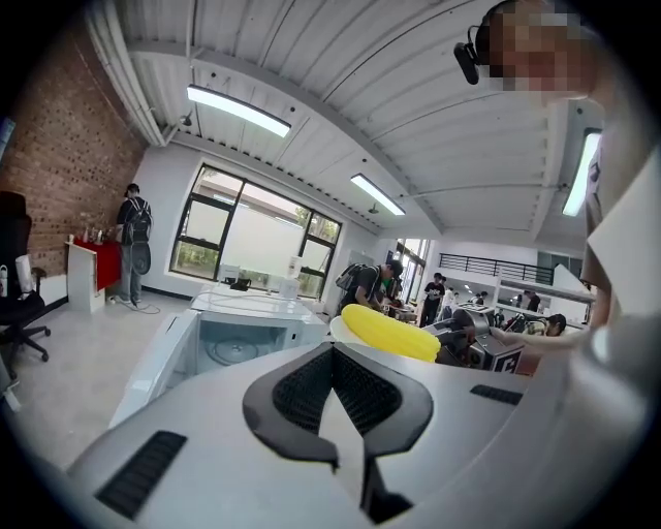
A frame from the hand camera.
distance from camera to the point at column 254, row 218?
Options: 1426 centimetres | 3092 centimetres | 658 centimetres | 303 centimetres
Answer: 303 centimetres
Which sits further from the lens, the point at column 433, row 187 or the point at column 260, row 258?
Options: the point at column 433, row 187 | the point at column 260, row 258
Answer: the point at column 260, row 258
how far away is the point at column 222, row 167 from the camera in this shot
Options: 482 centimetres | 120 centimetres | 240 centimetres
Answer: 240 centimetres
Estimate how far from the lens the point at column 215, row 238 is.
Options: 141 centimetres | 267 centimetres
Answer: 267 centimetres
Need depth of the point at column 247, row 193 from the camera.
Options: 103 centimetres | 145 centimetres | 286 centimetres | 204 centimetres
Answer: 286 centimetres
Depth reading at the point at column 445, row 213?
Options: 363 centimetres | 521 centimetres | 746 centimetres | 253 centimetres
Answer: 253 centimetres
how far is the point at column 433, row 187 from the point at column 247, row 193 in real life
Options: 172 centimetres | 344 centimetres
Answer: 344 centimetres
